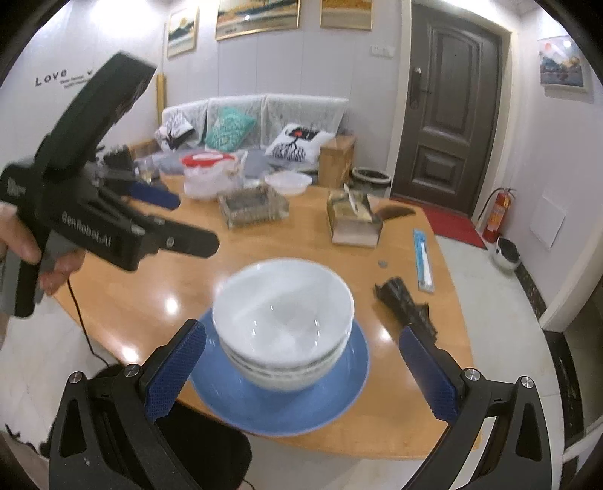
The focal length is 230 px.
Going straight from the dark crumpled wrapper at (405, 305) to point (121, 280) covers 0.52 m.
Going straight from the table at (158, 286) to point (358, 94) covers 1.83 m.
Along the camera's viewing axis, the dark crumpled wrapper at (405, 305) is 0.33 m out.
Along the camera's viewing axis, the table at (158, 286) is 0.37 m out.
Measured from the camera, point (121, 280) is 0.36 m away.
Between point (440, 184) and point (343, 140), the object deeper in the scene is point (440, 184).
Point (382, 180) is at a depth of 1.45 m.
